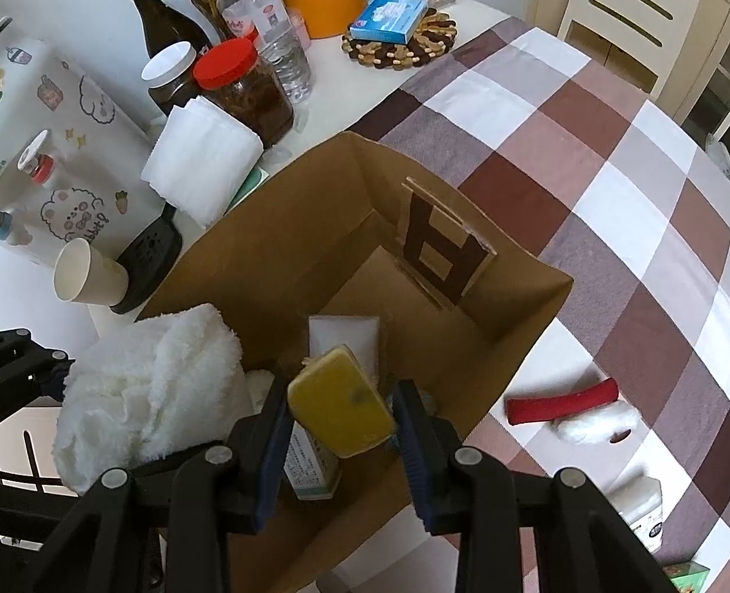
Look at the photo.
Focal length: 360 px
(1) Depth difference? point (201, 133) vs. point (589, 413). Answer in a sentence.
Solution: I'd say 8.3cm.
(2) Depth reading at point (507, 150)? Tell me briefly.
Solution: 29.8cm from the camera.
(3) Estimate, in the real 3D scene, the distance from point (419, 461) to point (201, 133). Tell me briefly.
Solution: Roughly 31.6cm in a straight line.
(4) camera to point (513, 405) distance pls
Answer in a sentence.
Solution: Its depth is about 22.8cm.
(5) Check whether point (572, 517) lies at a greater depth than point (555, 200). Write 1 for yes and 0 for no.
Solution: 0
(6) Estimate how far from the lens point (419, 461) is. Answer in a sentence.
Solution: It's roughly 8.4cm from the lens.
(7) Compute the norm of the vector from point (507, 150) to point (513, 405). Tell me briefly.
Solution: roughly 22.6cm
